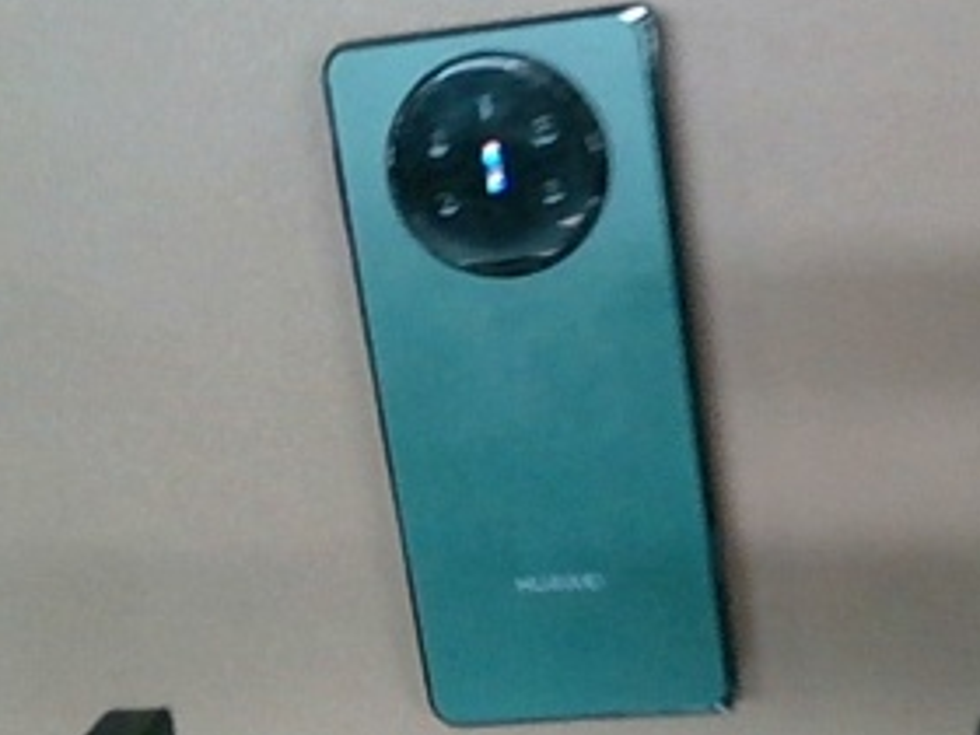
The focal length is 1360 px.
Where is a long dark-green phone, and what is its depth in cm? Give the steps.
Location: (502, 152)
Edge pixels: (488, 25), (568, 717)
Size in the image = sqrt((568 - 488)^2 + (717 - 25)^2) = 697 px
Physical size: about 15.6 cm
Depth = focal length * physical size / size in the image = 1360 * 15.6 / 697 = 30.4 cm
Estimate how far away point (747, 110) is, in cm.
29.2
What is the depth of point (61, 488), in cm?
32.1
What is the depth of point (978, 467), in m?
0.299
